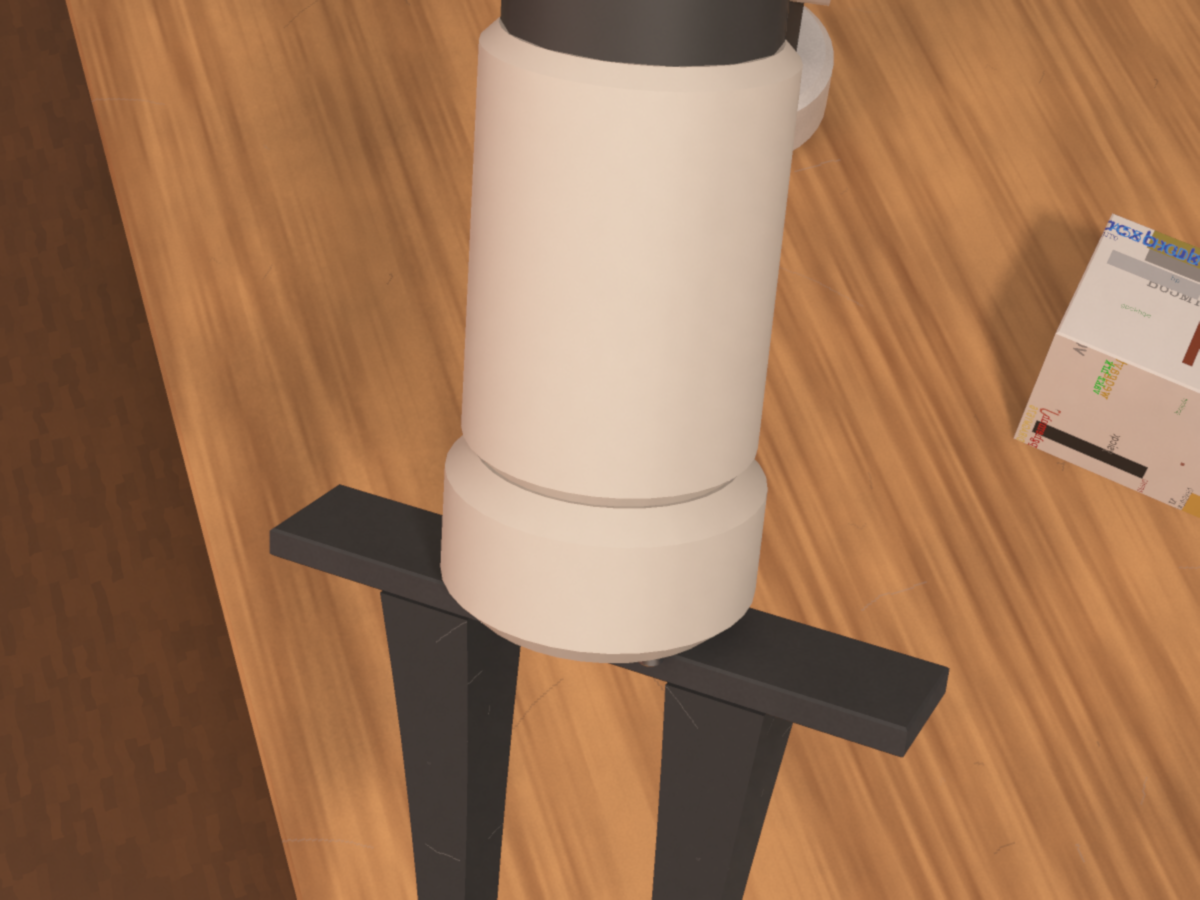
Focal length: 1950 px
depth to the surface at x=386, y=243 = 0.829m.
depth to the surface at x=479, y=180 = 0.316m.
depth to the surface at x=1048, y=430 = 0.770m.
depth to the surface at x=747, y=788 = 0.345m.
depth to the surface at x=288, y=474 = 0.772m.
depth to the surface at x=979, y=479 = 0.777m.
